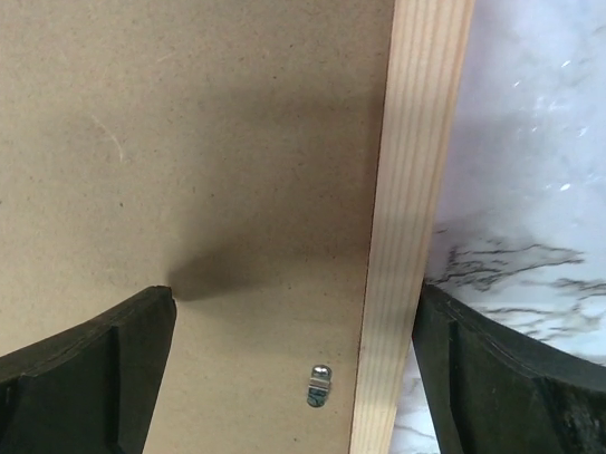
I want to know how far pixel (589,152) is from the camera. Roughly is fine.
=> 5 in
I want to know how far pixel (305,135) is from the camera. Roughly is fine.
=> 5 in
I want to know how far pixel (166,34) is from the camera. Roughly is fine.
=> 5 in
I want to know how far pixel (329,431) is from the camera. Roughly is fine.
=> 8 in
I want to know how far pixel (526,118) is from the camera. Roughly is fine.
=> 4 in
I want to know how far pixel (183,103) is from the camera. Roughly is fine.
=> 5 in
